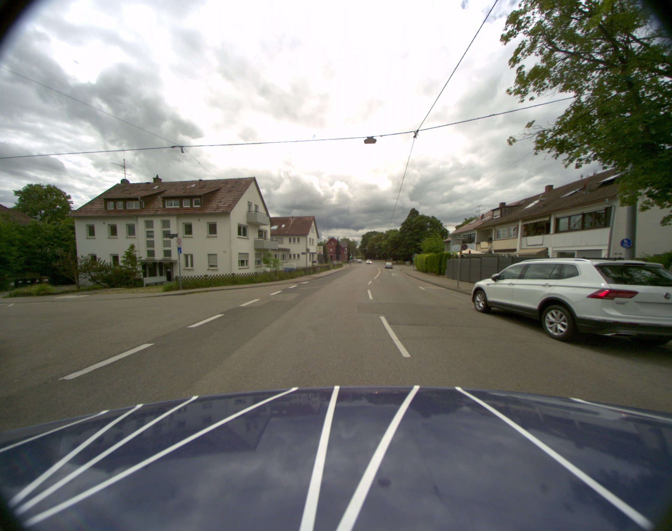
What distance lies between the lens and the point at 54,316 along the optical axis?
367 inches

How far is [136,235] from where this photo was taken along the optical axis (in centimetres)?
2330

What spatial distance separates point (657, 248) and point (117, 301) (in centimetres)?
3162

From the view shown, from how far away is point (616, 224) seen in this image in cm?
1443

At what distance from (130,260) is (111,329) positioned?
57.3 feet

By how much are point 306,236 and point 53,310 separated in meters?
36.5

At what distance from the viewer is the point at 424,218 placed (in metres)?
77.9

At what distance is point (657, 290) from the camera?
3802 mm

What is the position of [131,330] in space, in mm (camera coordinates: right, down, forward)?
(-5895, 1783, 6762)

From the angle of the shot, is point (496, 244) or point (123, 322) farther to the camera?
point (496, 244)

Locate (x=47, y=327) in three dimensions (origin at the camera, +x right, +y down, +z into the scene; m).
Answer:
(-9.41, 1.93, 7.67)

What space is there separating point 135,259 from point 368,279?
19.9 m

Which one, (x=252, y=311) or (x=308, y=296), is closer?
(x=252, y=311)

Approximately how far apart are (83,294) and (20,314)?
5864 millimetres

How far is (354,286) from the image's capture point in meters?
13.1

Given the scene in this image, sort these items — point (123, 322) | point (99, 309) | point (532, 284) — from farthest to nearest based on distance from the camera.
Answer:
1. point (99, 309)
2. point (123, 322)
3. point (532, 284)

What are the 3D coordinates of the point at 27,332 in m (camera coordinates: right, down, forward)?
(-9.38, 1.95, 7.14)

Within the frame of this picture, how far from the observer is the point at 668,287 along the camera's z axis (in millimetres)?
3785

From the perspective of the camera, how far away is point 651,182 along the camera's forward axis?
5.67 metres

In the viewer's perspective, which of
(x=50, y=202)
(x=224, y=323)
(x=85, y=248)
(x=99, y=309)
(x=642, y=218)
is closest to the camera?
(x=224, y=323)

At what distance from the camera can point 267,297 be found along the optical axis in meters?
12.0

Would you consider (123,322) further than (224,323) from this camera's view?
Yes

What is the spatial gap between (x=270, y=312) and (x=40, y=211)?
62.2 meters
